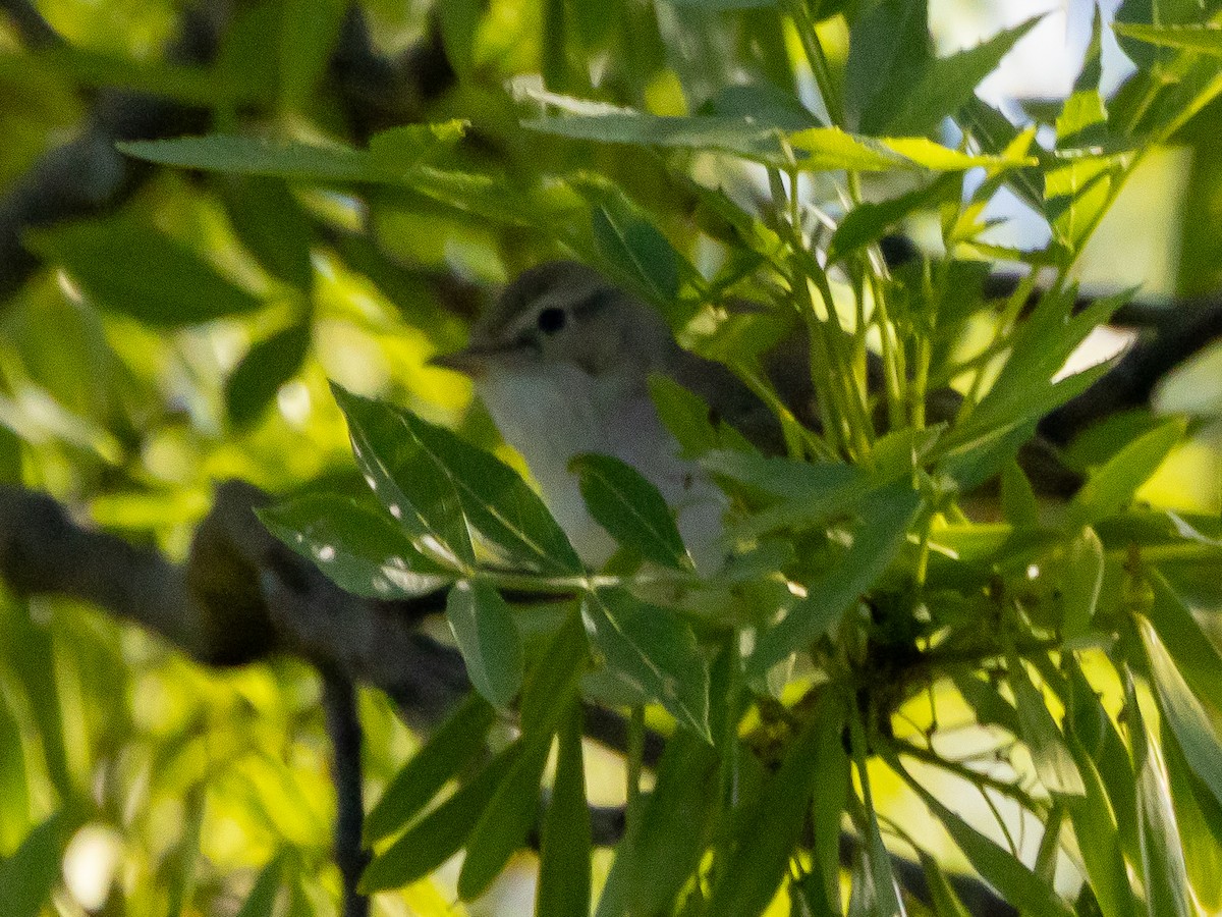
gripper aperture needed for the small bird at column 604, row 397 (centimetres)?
Probably around 3.7 centimetres.

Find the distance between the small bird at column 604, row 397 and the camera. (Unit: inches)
I'd say 13.6 inches.

